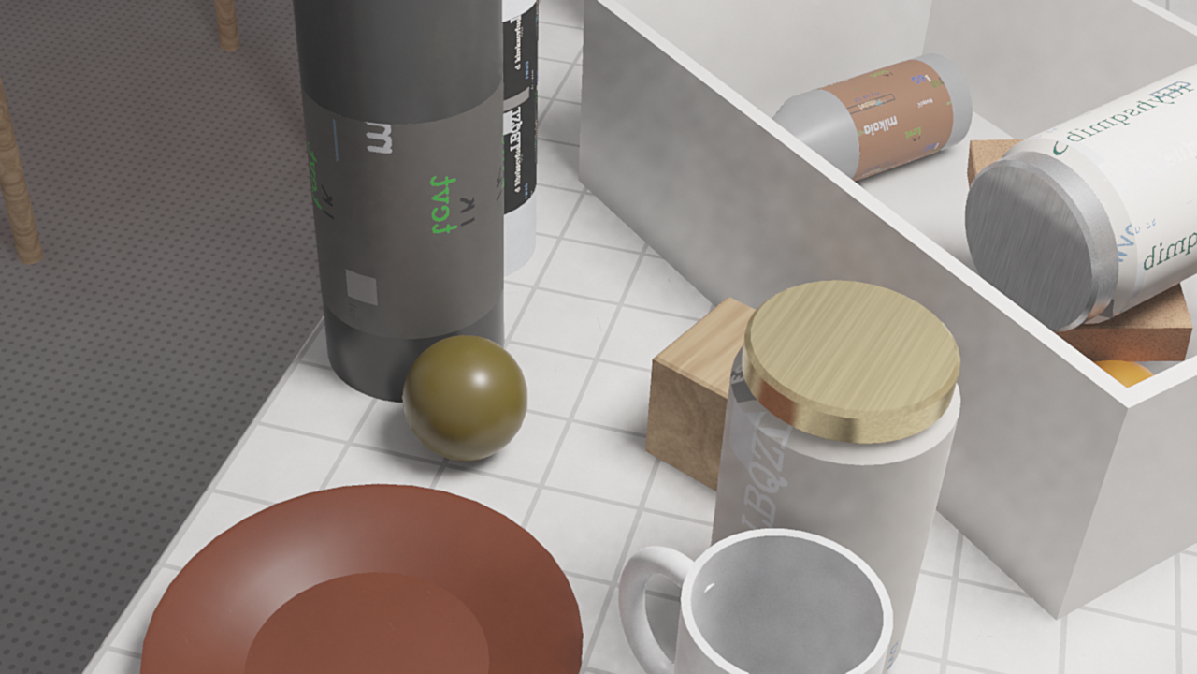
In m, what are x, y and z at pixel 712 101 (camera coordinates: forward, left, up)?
(0.747, -0.055, 0.113)

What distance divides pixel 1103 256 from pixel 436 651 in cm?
31.0

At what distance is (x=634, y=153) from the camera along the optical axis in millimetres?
827

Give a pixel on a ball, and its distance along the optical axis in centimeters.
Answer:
(465, 398), 67.4 centimeters

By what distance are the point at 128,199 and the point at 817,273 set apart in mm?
1403

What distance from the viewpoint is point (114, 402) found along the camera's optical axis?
1643mm

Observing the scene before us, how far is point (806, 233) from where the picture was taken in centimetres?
71.5

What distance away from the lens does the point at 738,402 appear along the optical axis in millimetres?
549

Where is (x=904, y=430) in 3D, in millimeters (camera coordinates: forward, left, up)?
(525, -104, -32)

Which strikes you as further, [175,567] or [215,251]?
[215,251]

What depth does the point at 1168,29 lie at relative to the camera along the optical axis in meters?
0.816

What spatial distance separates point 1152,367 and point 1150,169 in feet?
0.581

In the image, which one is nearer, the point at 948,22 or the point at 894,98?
the point at 894,98

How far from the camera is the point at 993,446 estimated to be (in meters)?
0.648

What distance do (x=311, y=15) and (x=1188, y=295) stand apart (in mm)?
485

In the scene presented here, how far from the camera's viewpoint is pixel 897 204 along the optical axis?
0.880 metres

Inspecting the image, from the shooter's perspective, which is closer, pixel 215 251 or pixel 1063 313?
pixel 1063 313

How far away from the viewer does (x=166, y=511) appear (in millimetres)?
1524
